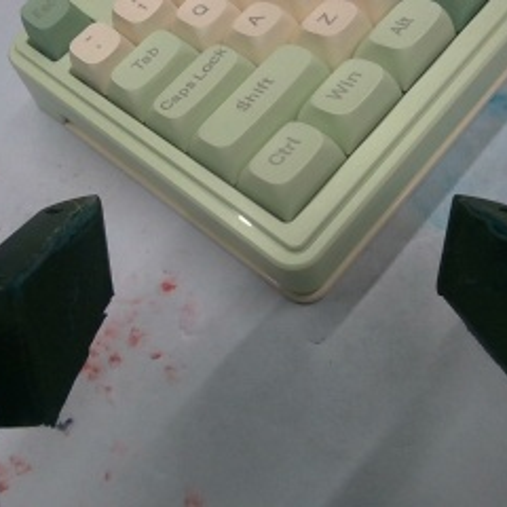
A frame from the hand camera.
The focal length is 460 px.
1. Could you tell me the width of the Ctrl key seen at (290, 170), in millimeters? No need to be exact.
A grasp on the Ctrl key seen at (290, 170) requires a jaw opening of about 22 millimetres.
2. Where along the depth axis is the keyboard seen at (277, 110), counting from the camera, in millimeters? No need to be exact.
The distance between the lens and the keyboard seen at (277, 110) is 118 millimetres.
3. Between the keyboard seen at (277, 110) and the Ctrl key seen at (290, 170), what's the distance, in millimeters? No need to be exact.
The distance separating the keyboard seen at (277, 110) and the Ctrl key seen at (290, 170) is roughly 20 millimetres.
